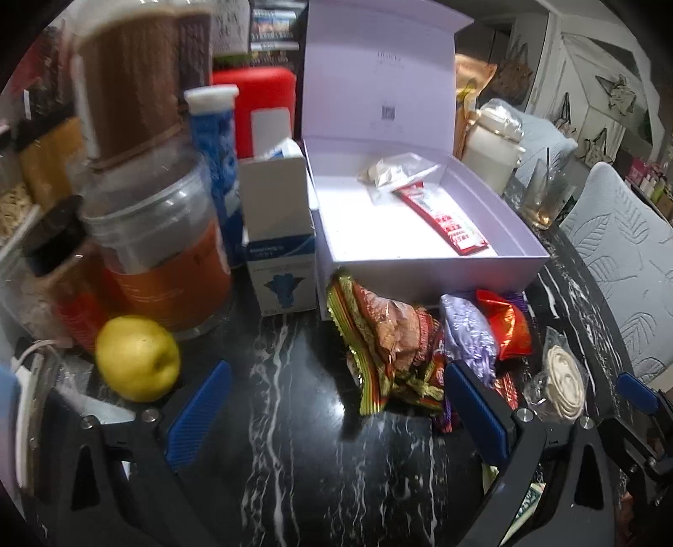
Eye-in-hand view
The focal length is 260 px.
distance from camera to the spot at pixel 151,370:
10.9 cm
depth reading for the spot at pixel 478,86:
25.6 cm
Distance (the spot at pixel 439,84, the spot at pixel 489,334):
34.4 cm
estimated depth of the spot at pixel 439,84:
26.5 cm
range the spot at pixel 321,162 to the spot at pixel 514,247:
25.6 cm
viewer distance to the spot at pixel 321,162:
30.6 cm
